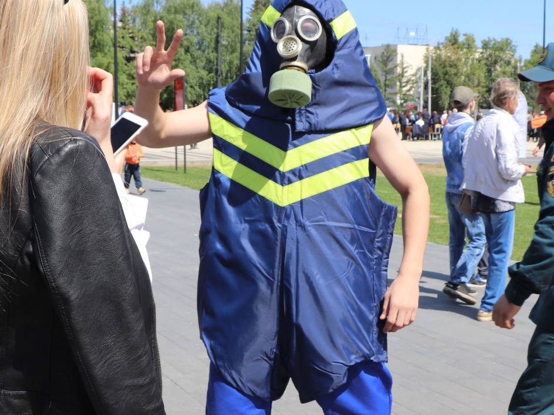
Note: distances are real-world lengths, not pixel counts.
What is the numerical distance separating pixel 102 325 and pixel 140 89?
137 cm

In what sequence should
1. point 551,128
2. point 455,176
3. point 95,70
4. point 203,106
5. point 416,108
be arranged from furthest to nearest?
1. point 416,108
2. point 455,176
3. point 551,128
4. point 203,106
5. point 95,70

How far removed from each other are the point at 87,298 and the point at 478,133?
253 inches

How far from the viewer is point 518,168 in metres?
7.38

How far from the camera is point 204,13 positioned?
68806mm

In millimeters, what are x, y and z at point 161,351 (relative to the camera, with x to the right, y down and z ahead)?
(-844, 1051, 6211)

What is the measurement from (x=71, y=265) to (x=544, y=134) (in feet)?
8.34

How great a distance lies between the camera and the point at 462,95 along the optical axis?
8610mm

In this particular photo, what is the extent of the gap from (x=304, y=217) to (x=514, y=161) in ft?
16.9

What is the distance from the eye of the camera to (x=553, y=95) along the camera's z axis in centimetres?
347

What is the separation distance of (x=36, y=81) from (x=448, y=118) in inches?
303

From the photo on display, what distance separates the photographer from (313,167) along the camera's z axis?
267 centimetres

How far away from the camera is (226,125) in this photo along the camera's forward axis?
109 inches

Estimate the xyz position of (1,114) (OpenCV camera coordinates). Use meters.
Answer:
(-0.53, -0.18, 1.63)

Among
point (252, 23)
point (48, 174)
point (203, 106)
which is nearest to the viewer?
point (48, 174)

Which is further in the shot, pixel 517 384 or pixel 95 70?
pixel 517 384

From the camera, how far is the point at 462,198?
784cm

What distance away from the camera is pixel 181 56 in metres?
63.0

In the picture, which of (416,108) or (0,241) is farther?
(416,108)

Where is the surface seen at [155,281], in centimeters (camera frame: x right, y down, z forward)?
(-122, 74, 855)

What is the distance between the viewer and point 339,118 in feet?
8.88

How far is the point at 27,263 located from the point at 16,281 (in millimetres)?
46

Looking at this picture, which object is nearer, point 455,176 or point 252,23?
point 455,176
